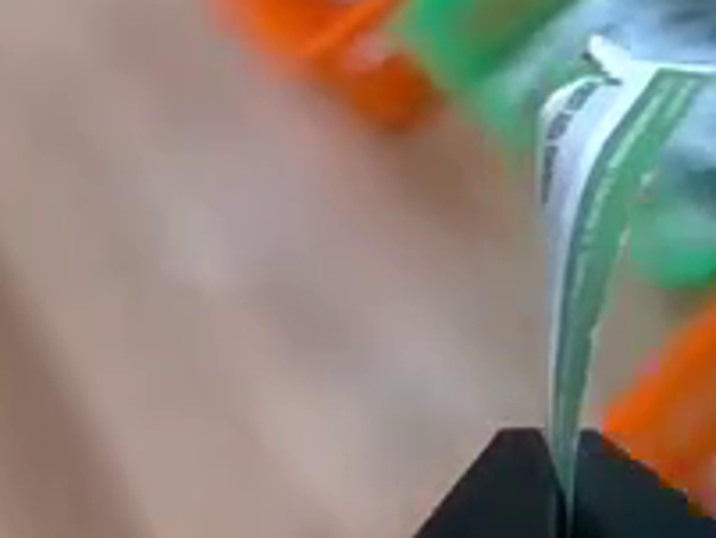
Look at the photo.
The 3D distance between the spot at 311,293 and the spot at 115,308 comes to 2.7 inches.
The 3D distance between the spot at 265,144 and the spot at 343,130 comes to 1.1 inches.
The 3D distance between the spot at 144,375 and the spot at 471,154 comes to 4.6 inches.
The spot at 311,293 appears at a camera distance of 13.2 inches.
When the spot at 115,183 and the spot at 471,154 are compared by distance to the camera, the closer is the spot at 471,154.
The range from the camera to the spot at 144,375 is 13.6 inches.
The distance between the lens and the spot at 115,308 is 14.3 inches.
